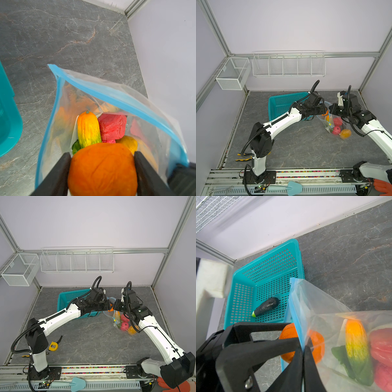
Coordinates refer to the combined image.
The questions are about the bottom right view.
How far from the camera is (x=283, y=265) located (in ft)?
1.50

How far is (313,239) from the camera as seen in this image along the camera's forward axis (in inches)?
17.81

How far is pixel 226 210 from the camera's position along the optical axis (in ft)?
1.58

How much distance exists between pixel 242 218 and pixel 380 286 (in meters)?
0.59

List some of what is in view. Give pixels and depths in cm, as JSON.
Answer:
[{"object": "light-blue zipper", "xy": [294, 315], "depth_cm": 10.1}]

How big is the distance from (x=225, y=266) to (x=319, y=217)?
47.6 centimetres

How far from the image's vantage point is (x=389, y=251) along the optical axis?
11.32 inches

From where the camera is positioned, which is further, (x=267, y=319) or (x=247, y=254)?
(x=247, y=254)

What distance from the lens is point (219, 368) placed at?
76mm

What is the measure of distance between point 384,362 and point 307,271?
0.33 metres

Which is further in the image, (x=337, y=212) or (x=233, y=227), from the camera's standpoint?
(x=233, y=227)

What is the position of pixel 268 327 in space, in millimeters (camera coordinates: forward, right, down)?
(160, -35, 44)

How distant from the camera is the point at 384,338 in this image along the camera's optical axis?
183 millimetres

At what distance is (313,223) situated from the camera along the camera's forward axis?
0.47 meters

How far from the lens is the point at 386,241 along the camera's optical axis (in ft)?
0.98

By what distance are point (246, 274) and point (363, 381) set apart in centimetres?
51.9

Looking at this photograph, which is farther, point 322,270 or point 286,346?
point 322,270

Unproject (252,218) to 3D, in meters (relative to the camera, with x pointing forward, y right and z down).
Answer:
(0.495, -0.184, -0.318)
